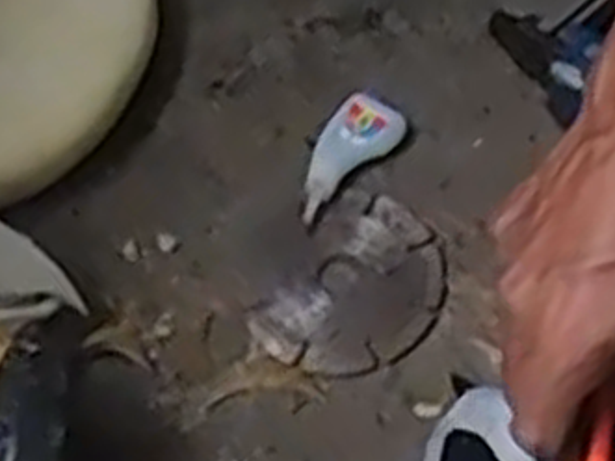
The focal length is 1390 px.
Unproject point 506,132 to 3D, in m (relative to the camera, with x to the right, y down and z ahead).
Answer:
(0.104, -0.051, 0.728)

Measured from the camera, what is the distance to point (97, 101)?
2.339 ft

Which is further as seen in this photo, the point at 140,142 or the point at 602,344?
the point at 140,142

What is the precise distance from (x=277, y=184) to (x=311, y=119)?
0.04 metres

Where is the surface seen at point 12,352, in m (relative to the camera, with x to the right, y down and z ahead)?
(-0.122, 0.050, 0.571)

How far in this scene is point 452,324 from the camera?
0.67 meters

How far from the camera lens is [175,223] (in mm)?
706

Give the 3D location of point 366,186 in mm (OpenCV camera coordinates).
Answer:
(30, -22, 707)

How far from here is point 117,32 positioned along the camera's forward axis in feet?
2.36

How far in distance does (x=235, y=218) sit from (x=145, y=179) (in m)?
0.05

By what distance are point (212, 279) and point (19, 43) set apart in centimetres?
15.6

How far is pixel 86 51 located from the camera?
2.331 ft

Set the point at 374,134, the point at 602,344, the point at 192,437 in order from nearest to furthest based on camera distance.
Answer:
the point at 602,344
the point at 192,437
the point at 374,134

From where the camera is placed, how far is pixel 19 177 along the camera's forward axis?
0.69m

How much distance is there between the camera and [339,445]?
0.64m

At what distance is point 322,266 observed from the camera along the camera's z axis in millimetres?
688

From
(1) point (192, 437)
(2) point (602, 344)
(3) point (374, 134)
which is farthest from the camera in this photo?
(3) point (374, 134)

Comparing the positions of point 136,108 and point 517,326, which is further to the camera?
point 136,108

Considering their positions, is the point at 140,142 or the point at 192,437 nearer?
the point at 192,437

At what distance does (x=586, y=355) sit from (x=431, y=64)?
28.0 cm

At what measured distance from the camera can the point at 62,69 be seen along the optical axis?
703 millimetres

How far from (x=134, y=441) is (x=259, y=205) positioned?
0.14 m

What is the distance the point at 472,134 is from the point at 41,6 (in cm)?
23.4
